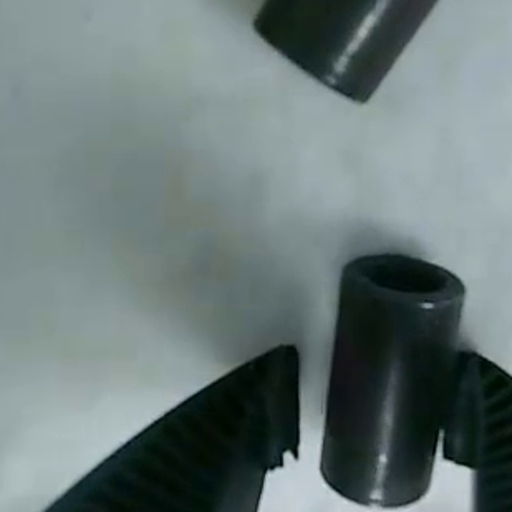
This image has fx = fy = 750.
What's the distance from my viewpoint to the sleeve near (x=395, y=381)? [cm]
About 11.0 cm
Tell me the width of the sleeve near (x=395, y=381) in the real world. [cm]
About 1.9 cm
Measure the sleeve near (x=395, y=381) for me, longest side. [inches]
About 1.6 in
